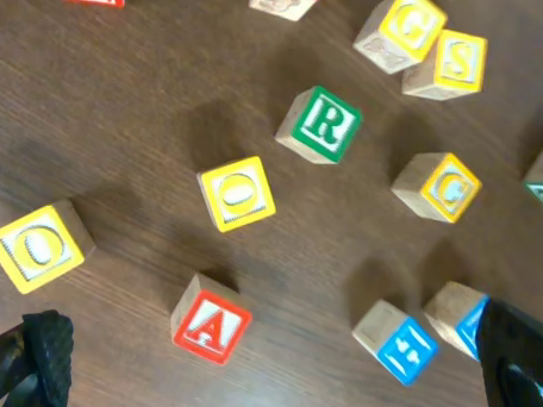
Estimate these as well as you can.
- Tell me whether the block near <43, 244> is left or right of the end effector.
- left
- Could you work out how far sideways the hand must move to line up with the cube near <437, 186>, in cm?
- 9.9 cm to the right
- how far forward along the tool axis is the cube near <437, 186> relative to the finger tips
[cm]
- 12.5 cm
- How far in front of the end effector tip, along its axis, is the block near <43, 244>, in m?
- 0.072 m
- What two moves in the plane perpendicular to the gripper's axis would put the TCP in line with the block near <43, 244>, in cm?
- 9.6 cm to the left; 2.3 cm down
